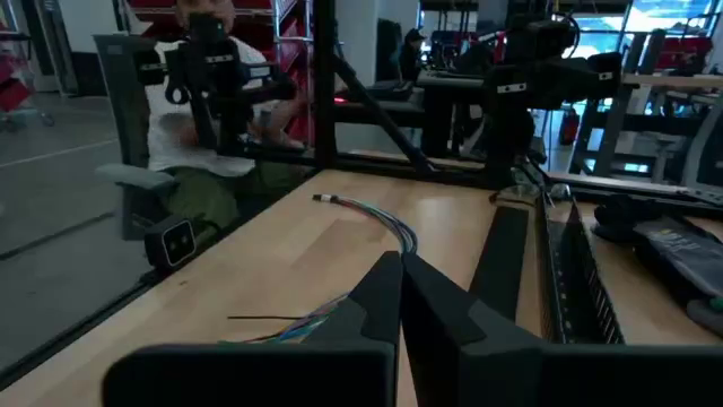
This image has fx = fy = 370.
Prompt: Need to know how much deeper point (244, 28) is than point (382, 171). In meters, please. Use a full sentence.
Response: Measured from the camera, point (244, 28) sits behind point (382, 171) by 1.473 m.

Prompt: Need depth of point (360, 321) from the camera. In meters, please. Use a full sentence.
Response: Point (360, 321) sits 0.064 m from the camera.

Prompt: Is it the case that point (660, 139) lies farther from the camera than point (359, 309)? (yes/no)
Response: yes

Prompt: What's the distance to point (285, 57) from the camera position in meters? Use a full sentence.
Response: Looking through the camera, point (285, 57) is about 2.316 m away.

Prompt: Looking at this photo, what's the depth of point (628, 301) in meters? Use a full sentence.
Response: Measured from the camera, point (628, 301) is 0.402 m away.

